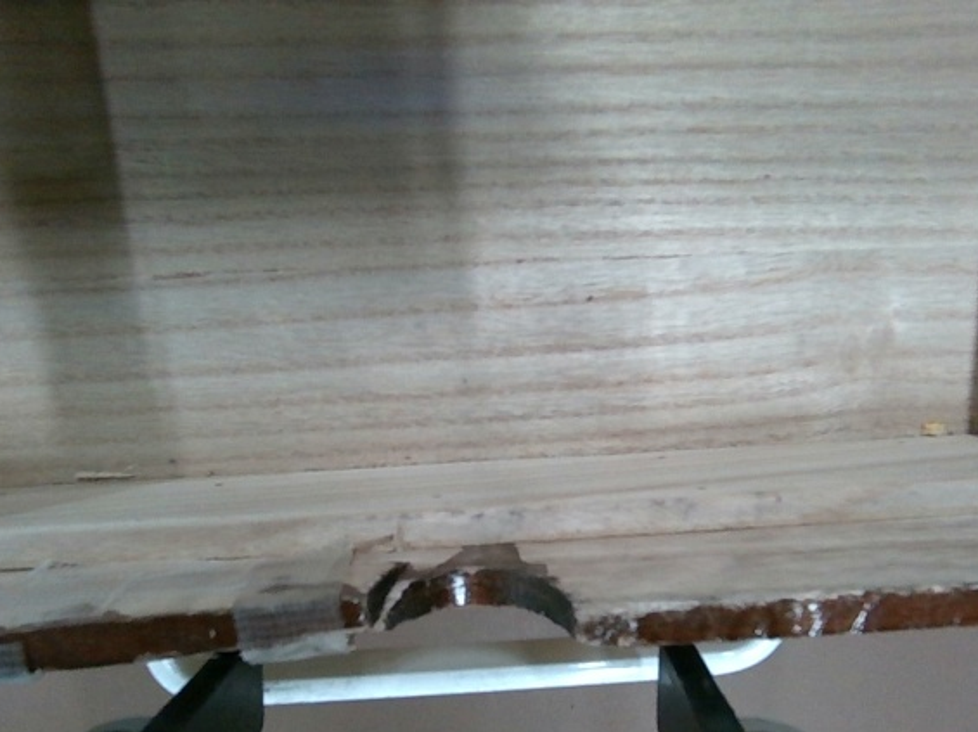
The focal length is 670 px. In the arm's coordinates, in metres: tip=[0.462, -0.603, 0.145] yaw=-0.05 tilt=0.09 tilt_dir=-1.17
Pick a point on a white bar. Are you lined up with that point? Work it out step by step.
White bar: pixel (527, 665)
Spot straight below the gripper: (462, 659)
Gap right in the picture ≈ 0.016 m
Gap up in the picture ≈ -0.002 m
Picture right, in the arm's axes = (cos(yaw), sin(yaw)) = (cos(-0.05), sin(-0.05)) = (0.999, -0.050)
Picture up, in the arm's axes = (-sin(yaw), cos(yaw)) = (0.050, 0.999)
Move = gap right · picture right + gap up · picture up = 0.016 · (0.999, -0.050) + (-0.002) · (0.050, 0.999) = (0.016, -0.003) m
New position = tip + move = (0.462, -0.603) + (0.016, -0.003) = (0.478, -0.606) m
Distance to move = √(0.016² + (-0.003)²) = 0.016 m
Lined up (within 0.02 m)? 0.016 < 0.02, so yes
